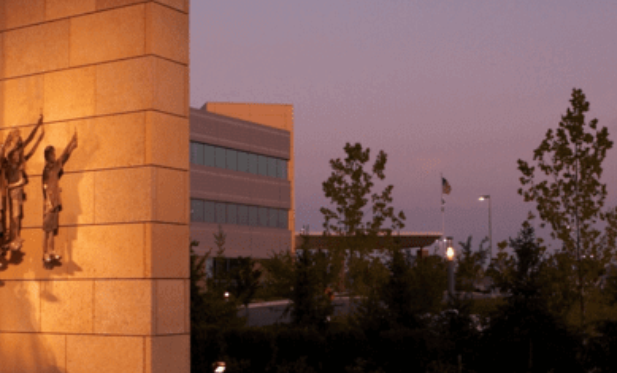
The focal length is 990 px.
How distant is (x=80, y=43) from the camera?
15186mm

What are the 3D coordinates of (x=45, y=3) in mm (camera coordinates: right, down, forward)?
(-4287, -2966, 15661)

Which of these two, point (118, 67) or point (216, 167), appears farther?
point (216, 167)

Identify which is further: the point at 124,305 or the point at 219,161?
the point at 219,161

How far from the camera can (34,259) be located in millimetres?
15513

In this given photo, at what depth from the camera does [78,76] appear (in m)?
15.2

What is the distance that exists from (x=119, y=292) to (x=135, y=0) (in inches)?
172

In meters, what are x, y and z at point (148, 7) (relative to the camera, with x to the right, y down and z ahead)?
(-2.39, -2.67, 14.45)

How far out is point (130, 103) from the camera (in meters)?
14.6

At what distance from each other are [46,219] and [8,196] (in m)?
0.89

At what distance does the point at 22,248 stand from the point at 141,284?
252 cm

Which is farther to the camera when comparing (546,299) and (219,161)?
(219,161)

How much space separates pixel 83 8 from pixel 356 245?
2014 centimetres

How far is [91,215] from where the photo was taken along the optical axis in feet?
48.6

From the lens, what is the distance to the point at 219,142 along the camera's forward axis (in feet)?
246

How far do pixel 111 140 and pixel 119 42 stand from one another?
4.94 feet

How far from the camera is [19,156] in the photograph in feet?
50.1

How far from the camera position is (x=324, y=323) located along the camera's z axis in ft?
63.0

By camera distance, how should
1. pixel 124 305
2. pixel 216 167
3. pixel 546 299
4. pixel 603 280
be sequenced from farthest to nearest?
pixel 216 167 → pixel 603 280 → pixel 546 299 → pixel 124 305

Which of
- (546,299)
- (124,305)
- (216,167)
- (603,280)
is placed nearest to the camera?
(124,305)

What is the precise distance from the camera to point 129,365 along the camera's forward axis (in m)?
14.5

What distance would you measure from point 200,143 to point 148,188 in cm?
5845

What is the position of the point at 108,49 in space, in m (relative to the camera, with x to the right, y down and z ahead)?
(-3.06, -2.09, 14.85)
